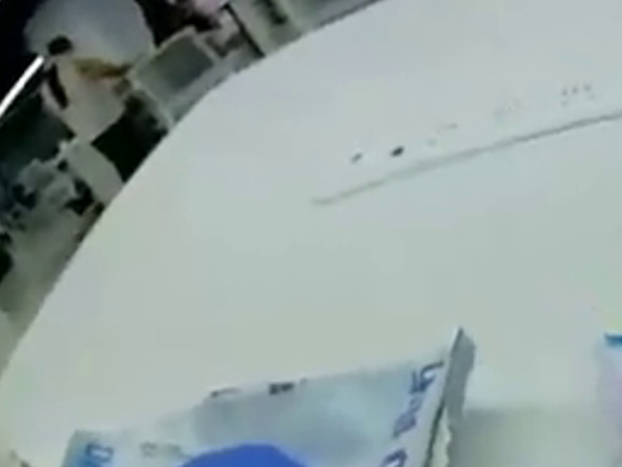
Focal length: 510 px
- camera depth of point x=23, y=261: 4369 mm
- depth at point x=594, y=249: 175 mm
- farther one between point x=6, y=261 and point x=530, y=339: point x=6, y=261
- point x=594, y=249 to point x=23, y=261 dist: 5063 mm
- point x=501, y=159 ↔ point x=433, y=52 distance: 230 mm
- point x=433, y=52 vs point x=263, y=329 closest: point x=263, y=329
